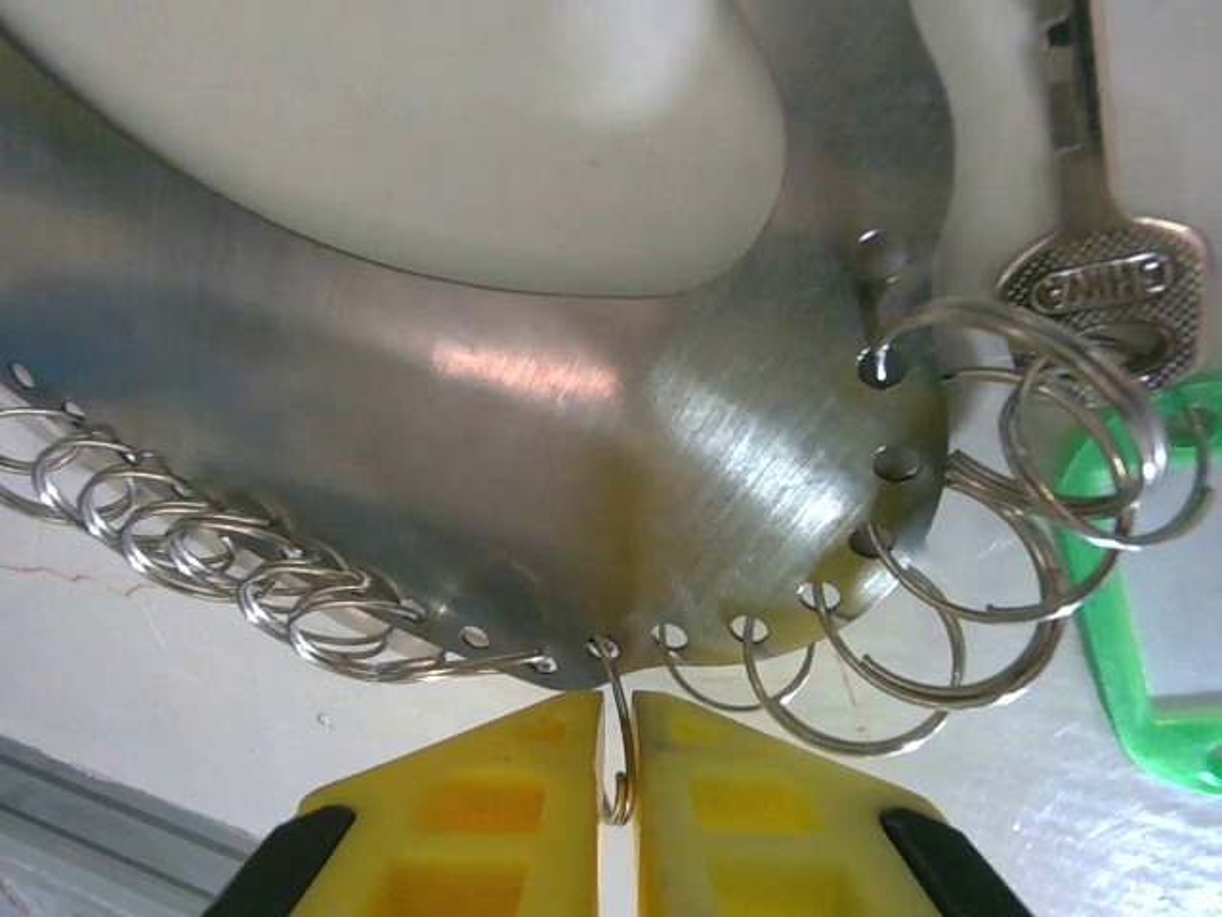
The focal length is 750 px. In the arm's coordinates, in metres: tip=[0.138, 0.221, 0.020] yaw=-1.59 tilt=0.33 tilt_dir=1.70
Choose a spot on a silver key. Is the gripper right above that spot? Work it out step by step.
Silver key: pixel (1117, 276)
Spot straight below the gripper: (632, 694)
Gap right in the picture: about 0.039 m
Gap up in the picture: about 0.060 m
Picture right, in the arm's axes = (cos(yaw), sin(yaw)) = (cos(-1.59), sin(-1.59)) = (-0.019, -1.000)
Picture up, in the arm's axes = (-sin(yaw), cos(yaw)) = (1.000, -0.019)
Move = gap right * picture right + gap up * picture up = 0.039 * (-0.019, -1.000) + 0.060 * (1.000, -0.019) = (0.059, -0.040) m
New position = tip + move = (0.138, 0.221) + (0.059, -0.040) = (0.197, 0.181) m
Length of the move = sqrt(0.059^2 + (-0.040)^2) = 0.071 m
Lined up (within 0.02 m)? 0.071 >= 0.02, so no
